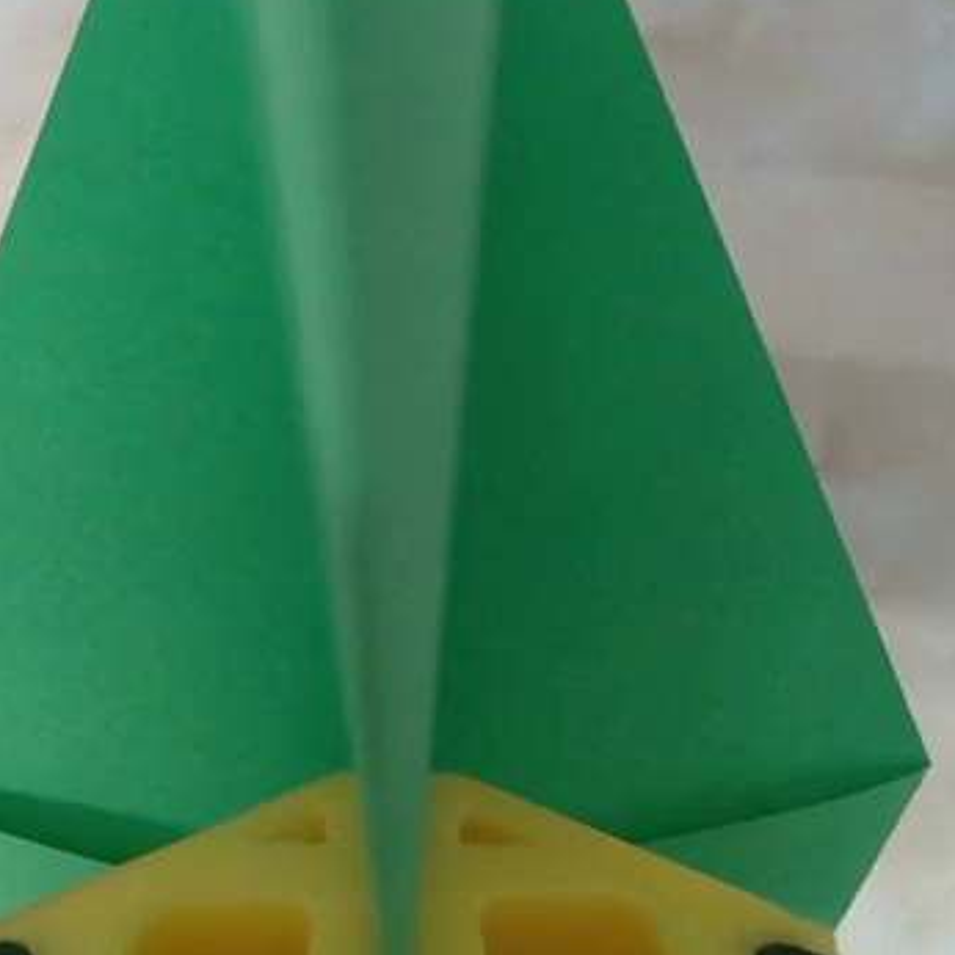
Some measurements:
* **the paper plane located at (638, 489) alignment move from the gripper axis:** Right: 2.0cm, up: 2.7cm.
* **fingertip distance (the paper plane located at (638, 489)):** 3.6cm.
